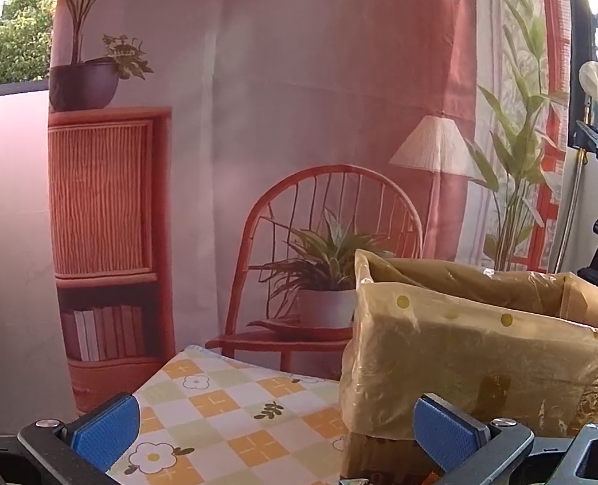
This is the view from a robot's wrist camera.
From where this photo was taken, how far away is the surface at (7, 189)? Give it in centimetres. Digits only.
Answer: 87.6
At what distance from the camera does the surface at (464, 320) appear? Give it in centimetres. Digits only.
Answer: 32.7
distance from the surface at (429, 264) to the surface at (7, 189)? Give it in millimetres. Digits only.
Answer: 957
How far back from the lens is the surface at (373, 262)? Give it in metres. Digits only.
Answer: 0.520
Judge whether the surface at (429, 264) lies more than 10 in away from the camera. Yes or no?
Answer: yes
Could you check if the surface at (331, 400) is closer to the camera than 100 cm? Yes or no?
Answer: yes
